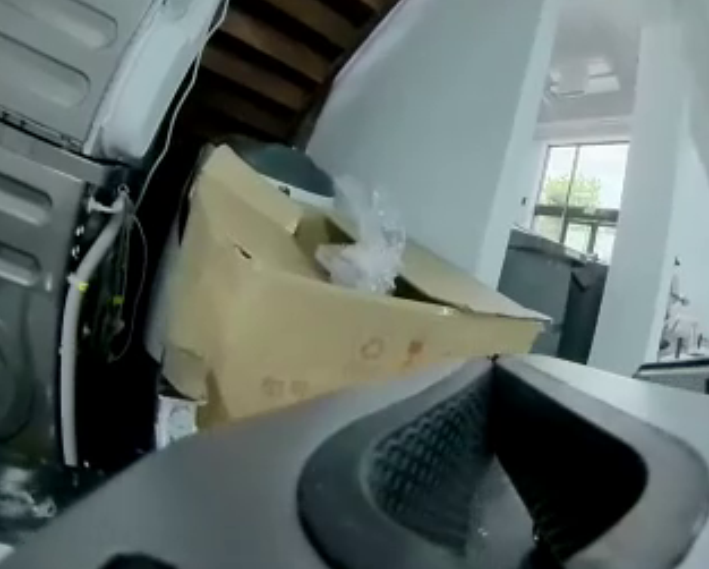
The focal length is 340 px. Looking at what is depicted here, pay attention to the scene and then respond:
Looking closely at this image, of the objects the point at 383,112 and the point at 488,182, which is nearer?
the point at 488,182

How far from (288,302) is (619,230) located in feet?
4.787

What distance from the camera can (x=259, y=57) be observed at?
1761 millimetres

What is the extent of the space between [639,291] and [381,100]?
4.811 feet

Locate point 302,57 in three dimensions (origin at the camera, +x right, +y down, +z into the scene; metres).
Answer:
(-0.373, -1.236, 1.732)

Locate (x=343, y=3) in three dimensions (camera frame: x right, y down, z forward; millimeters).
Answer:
(-164, -1396, 1429)

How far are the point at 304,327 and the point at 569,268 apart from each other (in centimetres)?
124.3

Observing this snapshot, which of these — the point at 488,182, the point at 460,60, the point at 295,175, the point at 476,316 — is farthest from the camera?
the point at 295,175

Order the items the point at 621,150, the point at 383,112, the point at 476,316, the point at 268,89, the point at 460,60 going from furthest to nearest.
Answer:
the point at 621,150
the point at 268,89
the point at 383,112
the point at 460,60
the point at 476,316

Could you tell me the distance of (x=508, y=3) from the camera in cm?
83.4

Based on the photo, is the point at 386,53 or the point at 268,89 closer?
the point at 386,53

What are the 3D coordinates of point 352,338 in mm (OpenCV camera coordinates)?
(-4, 67, 447)

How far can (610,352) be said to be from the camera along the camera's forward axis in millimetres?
1202

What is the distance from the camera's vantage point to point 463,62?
1.000 metres

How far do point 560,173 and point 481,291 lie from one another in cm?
384.9

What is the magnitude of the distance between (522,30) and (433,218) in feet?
2.206

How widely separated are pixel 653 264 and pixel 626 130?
273.5cm

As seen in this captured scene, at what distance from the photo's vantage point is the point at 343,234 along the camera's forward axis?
34.20 inches

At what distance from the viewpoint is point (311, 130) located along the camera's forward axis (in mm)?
2232

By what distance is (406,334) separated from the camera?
47.1 centimetres

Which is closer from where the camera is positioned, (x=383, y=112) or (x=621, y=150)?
(x=383, y=112)

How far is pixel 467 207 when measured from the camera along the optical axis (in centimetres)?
88.3

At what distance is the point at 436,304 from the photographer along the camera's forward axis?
525 mm
